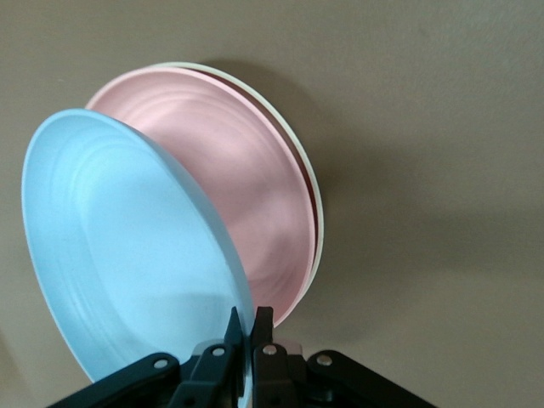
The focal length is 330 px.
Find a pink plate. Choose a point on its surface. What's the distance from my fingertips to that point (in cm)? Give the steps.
Where the fingertips would meet: at (252, 325), depth ≈ 16.4 cm
Pink plate: at (255, 195), depth ≈ 22.7 cm
Ahead = object depth − fingertip depth = 22.7 − 16.4 = 6.3 cm
Right of the fingertips ≈ -0.2 cm
Down from the fingertips ≈ -6.6 cm
Total distance = √(ahead² + right² + down²) = √(6.3² + (-0.2)² + (-6.6)²) = 9.1 cm
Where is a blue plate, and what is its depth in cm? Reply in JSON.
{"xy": [127, 246], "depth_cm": 21.5}
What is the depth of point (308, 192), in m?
0.21
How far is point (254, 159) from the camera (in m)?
0.22
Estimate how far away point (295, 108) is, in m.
0.21
